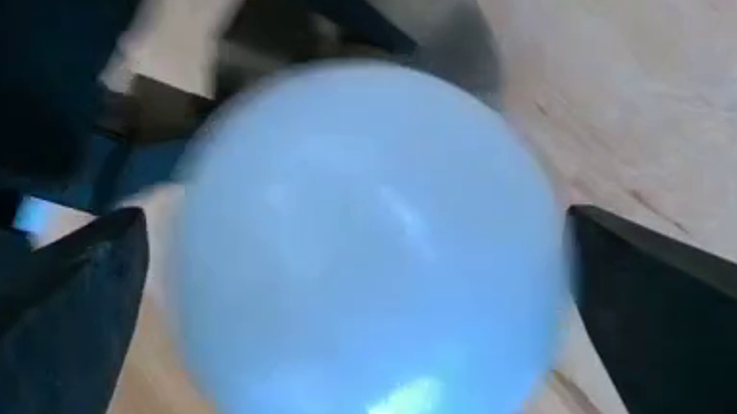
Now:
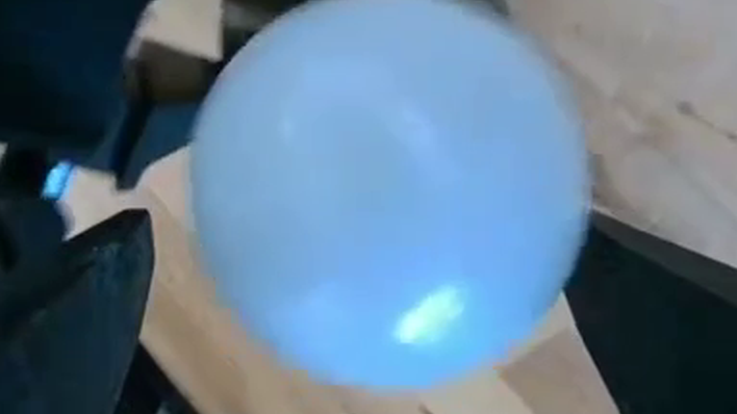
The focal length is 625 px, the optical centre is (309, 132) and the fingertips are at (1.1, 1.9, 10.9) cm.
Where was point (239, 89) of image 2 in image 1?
[224, 153]
